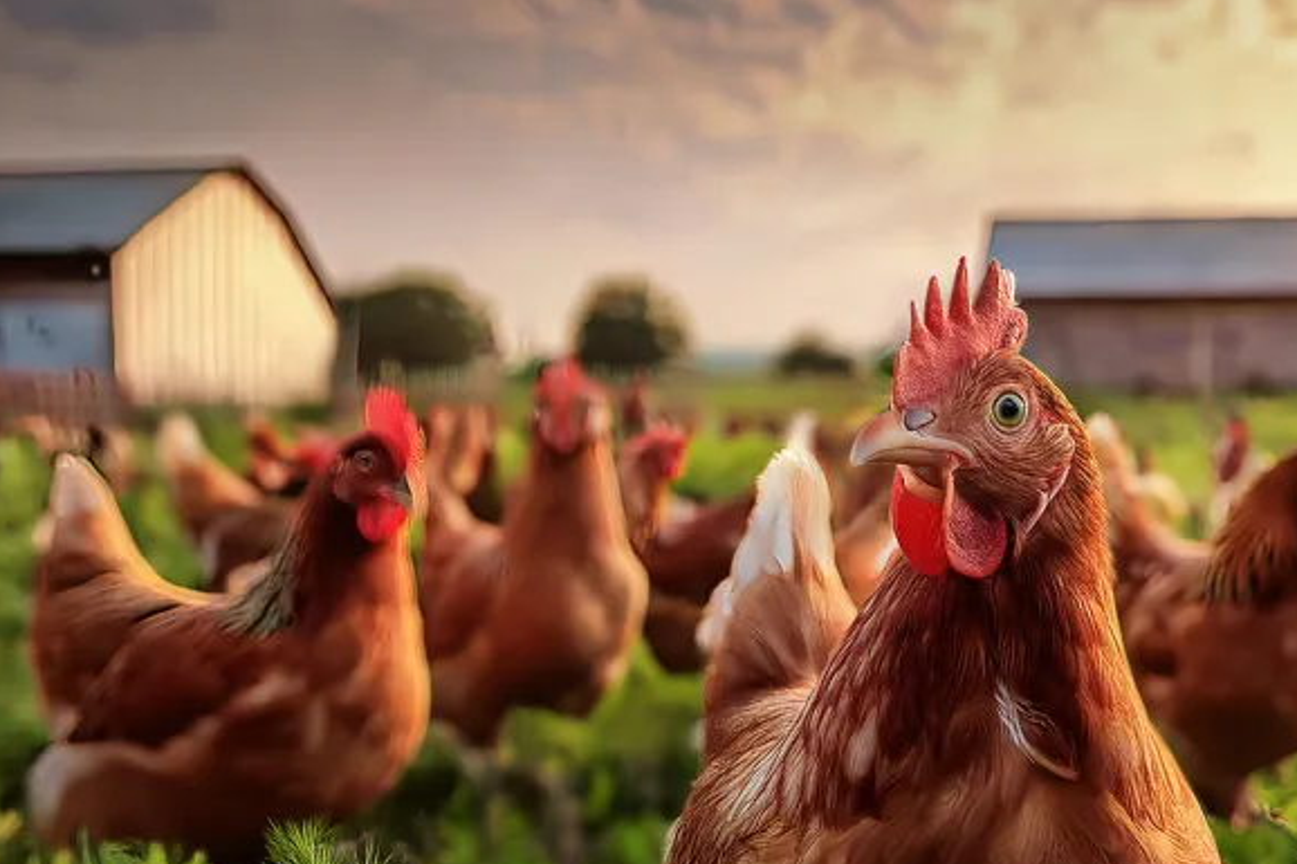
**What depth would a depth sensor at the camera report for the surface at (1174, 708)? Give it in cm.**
104.8 cm

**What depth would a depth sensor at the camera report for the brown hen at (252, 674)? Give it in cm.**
94.1 cm

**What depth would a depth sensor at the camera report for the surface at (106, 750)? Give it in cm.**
96.3 cm

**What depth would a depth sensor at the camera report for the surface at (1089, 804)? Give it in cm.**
56.9 cm

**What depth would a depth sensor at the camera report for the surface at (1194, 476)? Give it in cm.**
136.6 cm

